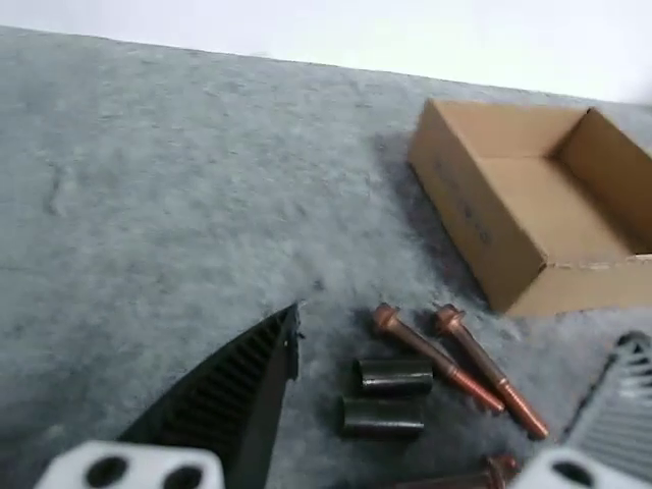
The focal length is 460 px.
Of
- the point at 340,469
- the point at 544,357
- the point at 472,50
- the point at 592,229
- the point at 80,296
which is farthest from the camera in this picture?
the point at 472,50

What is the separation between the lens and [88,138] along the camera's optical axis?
301 millimetres

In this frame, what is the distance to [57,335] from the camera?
0.20 m

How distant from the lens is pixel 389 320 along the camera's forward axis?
224 mm

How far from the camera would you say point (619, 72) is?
0.48 meters

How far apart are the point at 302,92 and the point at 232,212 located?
166mm

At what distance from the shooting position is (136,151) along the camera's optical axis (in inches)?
11.80

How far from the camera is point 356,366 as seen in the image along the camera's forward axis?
21.0cm

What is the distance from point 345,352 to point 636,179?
0.839ft

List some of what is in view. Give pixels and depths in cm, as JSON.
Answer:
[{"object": "box", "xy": [479, 224], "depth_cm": 26.3}]

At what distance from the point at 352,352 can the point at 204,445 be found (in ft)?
0.47

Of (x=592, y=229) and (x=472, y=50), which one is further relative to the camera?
(x=472, y=50)

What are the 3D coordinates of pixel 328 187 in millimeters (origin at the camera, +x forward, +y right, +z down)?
(307, 2, -39)

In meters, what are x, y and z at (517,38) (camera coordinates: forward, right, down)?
(0.439, 0.182, -0.198)

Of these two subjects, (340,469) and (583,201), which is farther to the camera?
(583,201)

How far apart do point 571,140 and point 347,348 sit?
279mm

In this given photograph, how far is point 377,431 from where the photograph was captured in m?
0.19

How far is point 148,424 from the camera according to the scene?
0.08 meters
